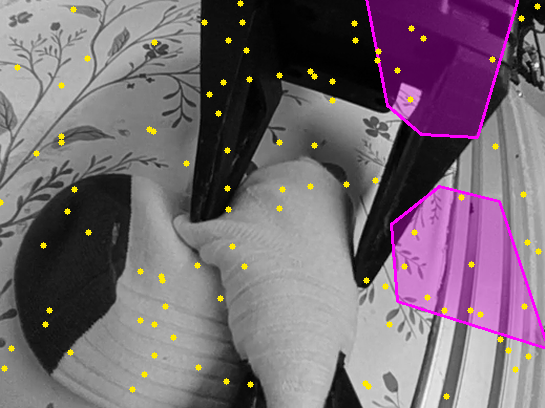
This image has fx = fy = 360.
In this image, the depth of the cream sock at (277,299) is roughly 3 inches.
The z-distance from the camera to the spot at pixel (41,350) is 3 inches.
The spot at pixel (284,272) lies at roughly 4 inches from the camera.
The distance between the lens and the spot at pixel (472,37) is 3 inches.
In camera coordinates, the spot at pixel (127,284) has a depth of 4 inches.
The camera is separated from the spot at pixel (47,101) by 5 inches.
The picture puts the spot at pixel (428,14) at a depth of 3 inches.
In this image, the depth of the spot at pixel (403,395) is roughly 5 inches.
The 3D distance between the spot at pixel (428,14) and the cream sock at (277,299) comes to 4 inches.
